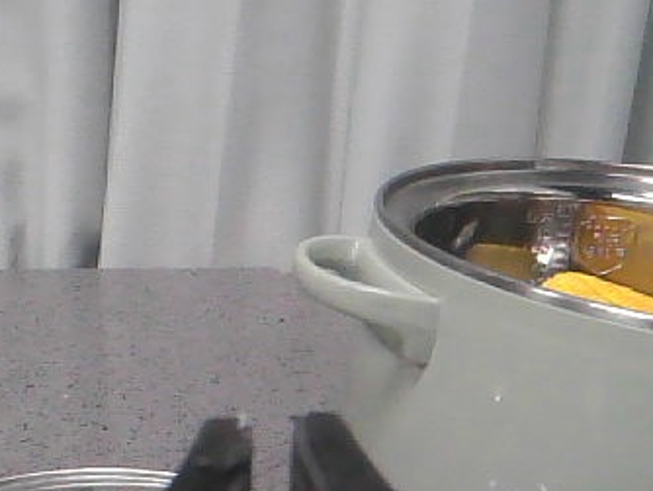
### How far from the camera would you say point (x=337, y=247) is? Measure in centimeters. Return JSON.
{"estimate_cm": 38.8}

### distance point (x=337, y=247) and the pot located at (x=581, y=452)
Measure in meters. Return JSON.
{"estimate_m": 0.129}

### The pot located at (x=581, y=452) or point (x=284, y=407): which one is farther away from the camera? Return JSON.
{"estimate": "point (x=284, y=407)"}

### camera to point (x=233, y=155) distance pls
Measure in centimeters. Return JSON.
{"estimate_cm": 68.9}

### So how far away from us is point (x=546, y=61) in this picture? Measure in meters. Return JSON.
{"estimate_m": 0.732}

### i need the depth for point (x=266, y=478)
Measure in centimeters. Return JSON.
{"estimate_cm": 44.3}

